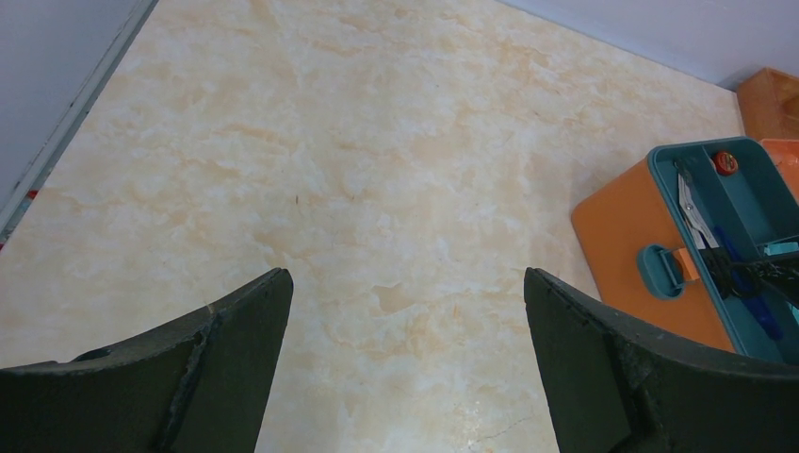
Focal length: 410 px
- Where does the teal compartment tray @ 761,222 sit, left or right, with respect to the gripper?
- right
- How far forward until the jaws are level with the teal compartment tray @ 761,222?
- 18.7cm
